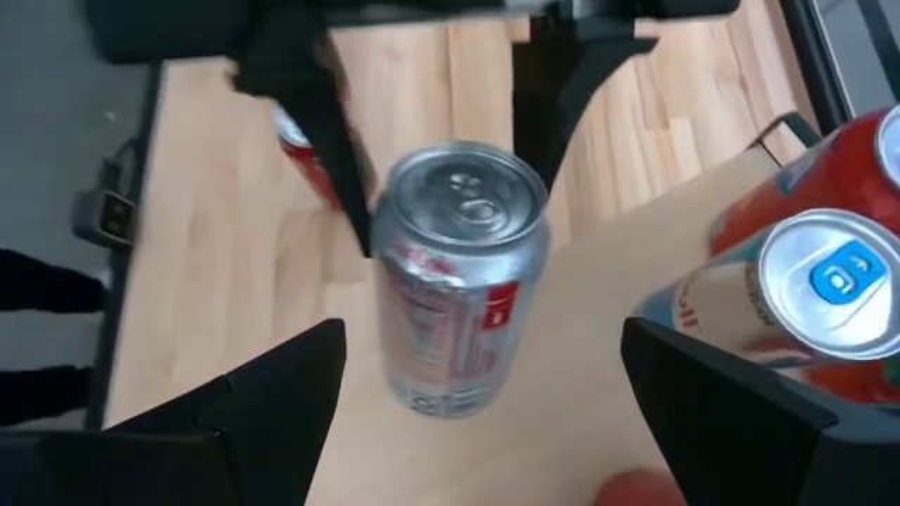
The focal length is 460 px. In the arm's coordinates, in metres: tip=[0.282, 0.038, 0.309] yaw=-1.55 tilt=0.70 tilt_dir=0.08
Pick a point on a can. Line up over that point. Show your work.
Can: at (454, 281)
Going straight down, the gripper lands at: (482, 363)
Offset right in the picture ≈ -0.009 m
Offset up in the picture ≈ 0.020 m
Picture right, in the arm's axes = (cos(yaw), sin(yaw)) = (cos(-1.55), sin(-1.55)) = (0.021, -1.000)
Picture up, in the arm's axes = (-sin(yaw), cos(yaw)) = (1.000, 0.021)
Move = offset right × picture right + offset up × picture up = -0.009 × (0.021, -1.000) + 0.020 × (1.000, 0.021) = (0.020, 0.009) m
Target = tip + move = (0.282, 0.038) + (0.020, 0.009) = (0.302, 0.047) m
Distance to move = √(0.020² + 0.009²) = 0.022 m
Lined up before the move (within 0.02 m)? 0.022 ≥ 0.02, so no
